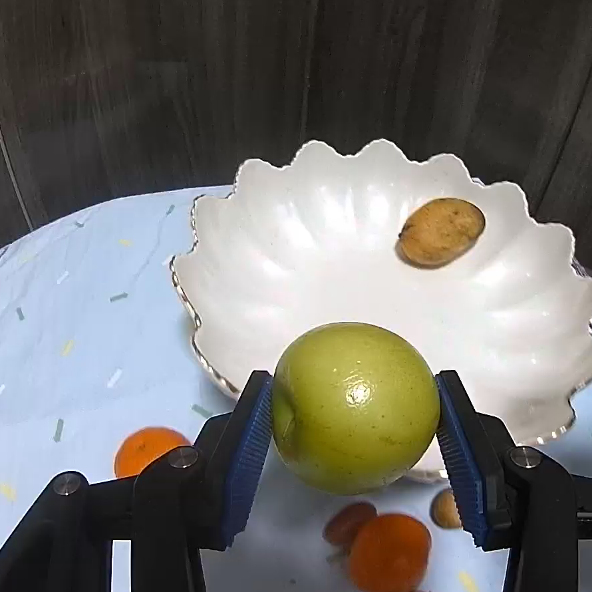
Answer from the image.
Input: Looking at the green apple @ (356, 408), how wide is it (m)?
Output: 0.042 m
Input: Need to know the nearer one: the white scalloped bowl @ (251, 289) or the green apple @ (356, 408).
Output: the green apple
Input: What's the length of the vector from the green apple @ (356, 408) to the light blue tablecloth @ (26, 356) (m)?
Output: 0.272 m
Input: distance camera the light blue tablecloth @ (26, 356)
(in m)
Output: 0.219 m
